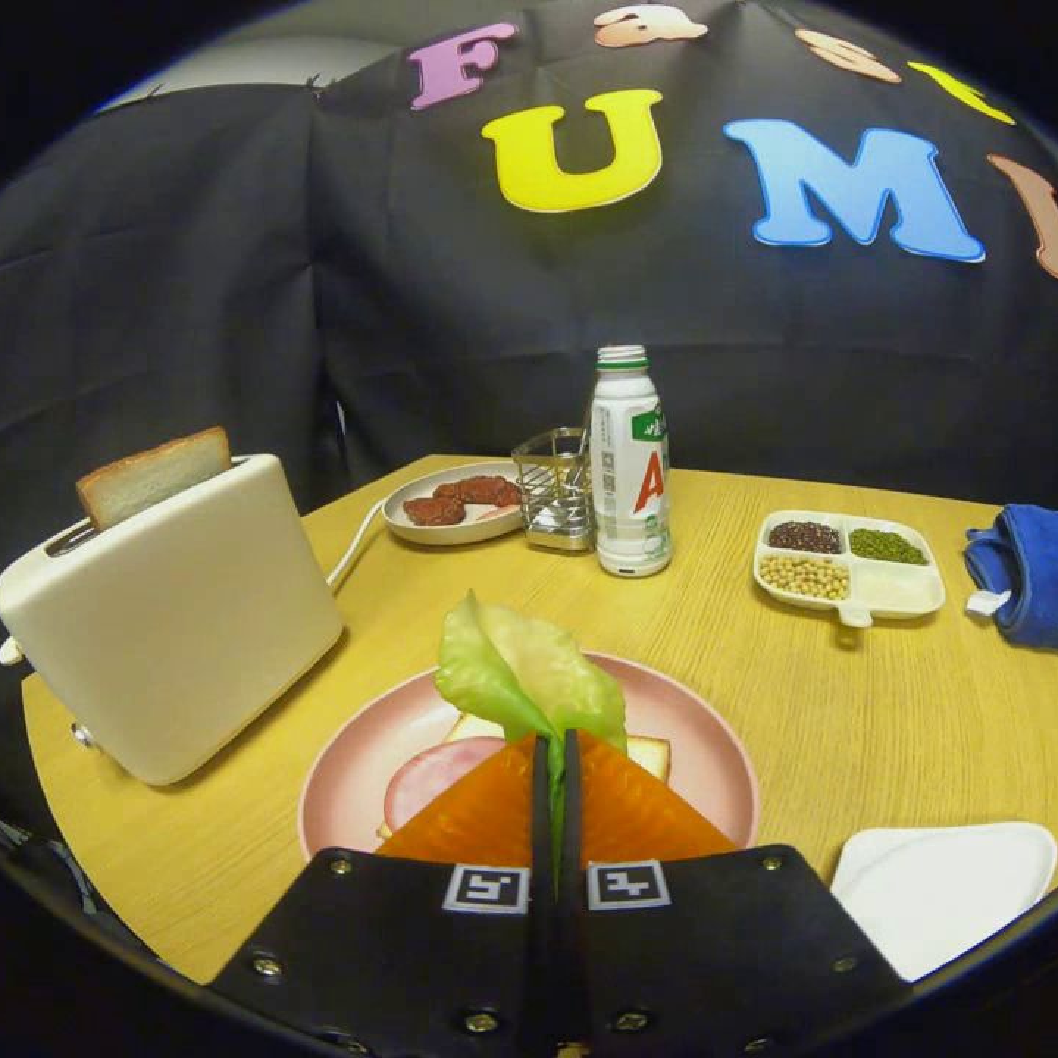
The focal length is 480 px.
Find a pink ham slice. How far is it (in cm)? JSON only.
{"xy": [431, 776], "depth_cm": 19.6}
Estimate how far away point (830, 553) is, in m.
0.356
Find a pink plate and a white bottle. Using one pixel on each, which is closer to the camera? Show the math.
Pink plate: pixel (701, 735), depth ≈ 20.6 cm
White bottle: pixel (629, 462), depth ≈ 34.0 cm
Compare the depths: 20.6 < 34.0
Answer: pink plate
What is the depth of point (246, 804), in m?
0.193
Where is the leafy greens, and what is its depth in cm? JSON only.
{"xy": [526, 673], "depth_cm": 15.3}
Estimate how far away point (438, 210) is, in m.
0.607
